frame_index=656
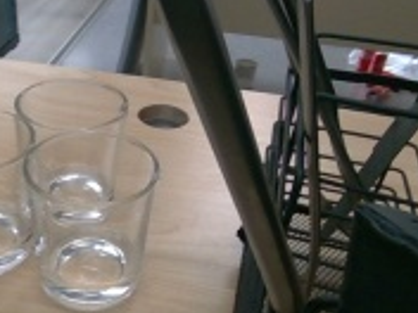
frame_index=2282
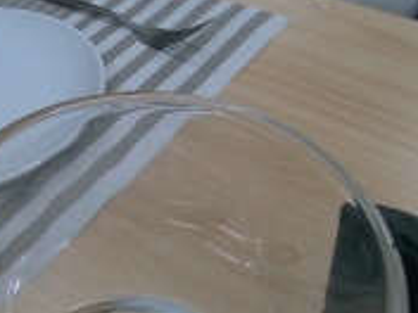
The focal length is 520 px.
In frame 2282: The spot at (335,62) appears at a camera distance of 0.385 m.
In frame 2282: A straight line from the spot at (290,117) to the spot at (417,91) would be 0.087 m long.
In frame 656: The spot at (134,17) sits 1.738 m from the camera.
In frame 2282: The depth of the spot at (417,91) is 0.368 m.
